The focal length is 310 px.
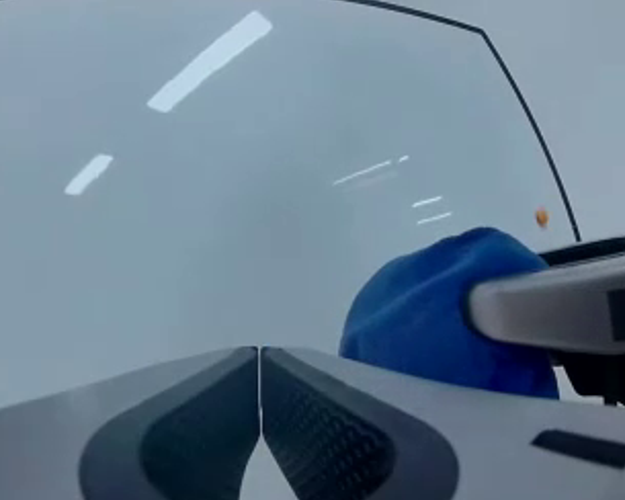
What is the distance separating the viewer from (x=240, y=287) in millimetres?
276

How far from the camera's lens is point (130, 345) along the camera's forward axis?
0.24 meters

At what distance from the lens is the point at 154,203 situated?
0.26 meters

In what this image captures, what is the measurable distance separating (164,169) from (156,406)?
0.26 metres

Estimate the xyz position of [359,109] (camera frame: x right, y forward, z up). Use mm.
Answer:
(62, 361, 173)

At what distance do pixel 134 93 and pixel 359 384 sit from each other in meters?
0.34

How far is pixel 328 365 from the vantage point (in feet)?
0.32

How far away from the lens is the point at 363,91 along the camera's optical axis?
369 millimetres

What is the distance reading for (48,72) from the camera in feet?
0.78

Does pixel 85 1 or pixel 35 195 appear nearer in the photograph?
pixel 35 195

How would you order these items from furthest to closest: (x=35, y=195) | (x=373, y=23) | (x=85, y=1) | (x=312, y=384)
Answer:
1. (x=373, y=23)
2. (x=85, y=1)
3. (x=35, y=195)
4. (x=312, y=384)

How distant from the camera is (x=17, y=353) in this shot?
0.20 metres

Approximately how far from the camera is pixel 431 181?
0.37 metres

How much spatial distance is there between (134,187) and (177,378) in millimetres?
238

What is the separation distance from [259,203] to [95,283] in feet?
0.56

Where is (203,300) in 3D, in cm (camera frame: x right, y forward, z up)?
(-9.4, 26.4, -4.6)

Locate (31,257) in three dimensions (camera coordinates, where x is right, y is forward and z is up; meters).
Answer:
(-0.250, 0.215, -0.017)

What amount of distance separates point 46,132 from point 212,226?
20.6 cm

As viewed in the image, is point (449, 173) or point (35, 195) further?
point (449, 173)

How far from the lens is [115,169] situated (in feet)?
0.83

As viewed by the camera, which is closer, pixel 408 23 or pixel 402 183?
pixel 402 183

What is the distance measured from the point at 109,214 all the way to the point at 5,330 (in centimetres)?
14.7

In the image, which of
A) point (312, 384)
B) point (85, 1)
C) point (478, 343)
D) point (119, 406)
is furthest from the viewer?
point (85, 1)
